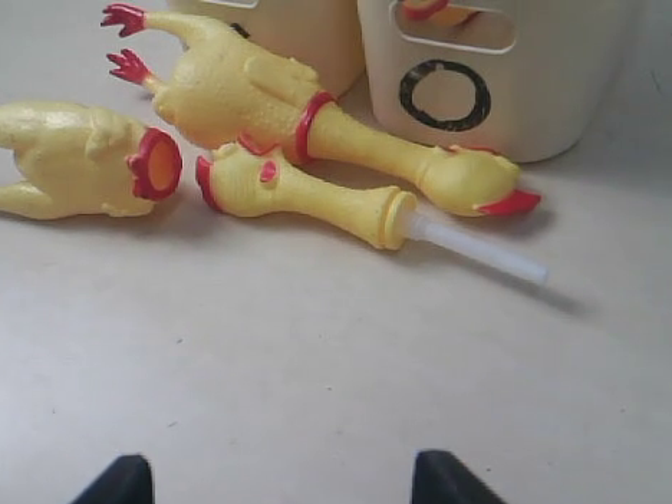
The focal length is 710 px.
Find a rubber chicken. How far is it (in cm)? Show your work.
Location: (85, 158)
Endpoints: (44, 102), (44, 218)
Size in pixels = 218 - 102 = 116 px
Physical size ~ 8.5 cm
Depth = focal length * physical size / size in pixels = 710 * 8.5 / 116 = 52.0 cm
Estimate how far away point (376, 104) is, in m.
0.529
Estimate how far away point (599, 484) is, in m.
0.355
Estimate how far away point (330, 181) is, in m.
0.514
